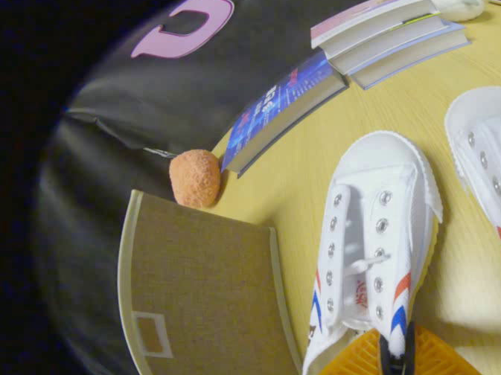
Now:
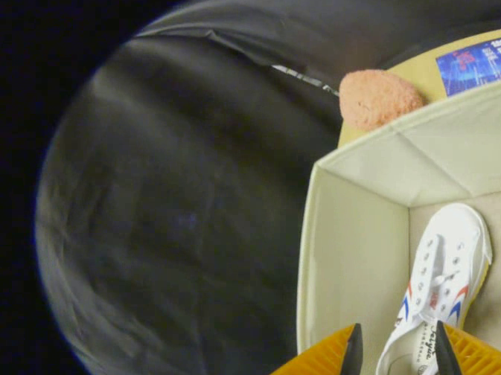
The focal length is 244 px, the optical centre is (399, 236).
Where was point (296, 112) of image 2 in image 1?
hidden
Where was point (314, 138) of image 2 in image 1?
hidden
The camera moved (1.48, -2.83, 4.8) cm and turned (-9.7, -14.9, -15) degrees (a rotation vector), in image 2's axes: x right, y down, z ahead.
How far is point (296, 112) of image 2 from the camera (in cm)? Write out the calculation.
Match in image 1: hidden, so can't triangulate
Estimated depth ~ 54.9 cm
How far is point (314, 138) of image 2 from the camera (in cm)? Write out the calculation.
Match in image 1: hidden, so can't triangulate
Estimated depth ~ 59.0 cm
